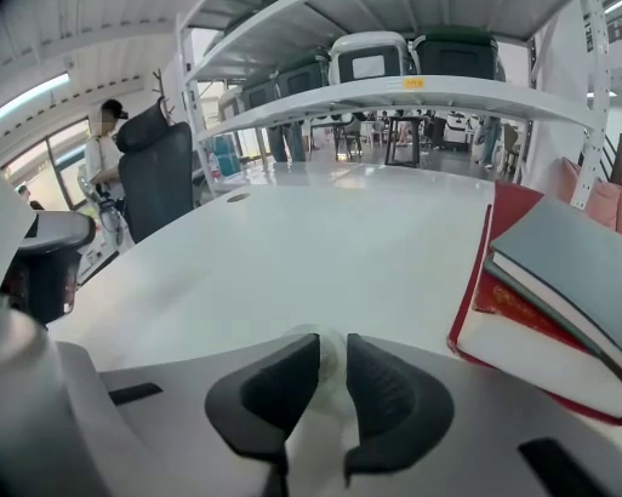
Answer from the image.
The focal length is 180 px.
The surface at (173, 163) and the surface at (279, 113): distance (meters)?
My estimate is 0.516m.

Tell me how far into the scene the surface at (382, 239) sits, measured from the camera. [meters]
It's 0.224m away.

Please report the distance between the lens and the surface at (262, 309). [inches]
That's 6.5in.

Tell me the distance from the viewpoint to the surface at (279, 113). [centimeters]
I'd estimate 74.2cm.

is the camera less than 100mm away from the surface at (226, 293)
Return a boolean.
false

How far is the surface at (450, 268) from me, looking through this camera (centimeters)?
Close to 16.1cm.

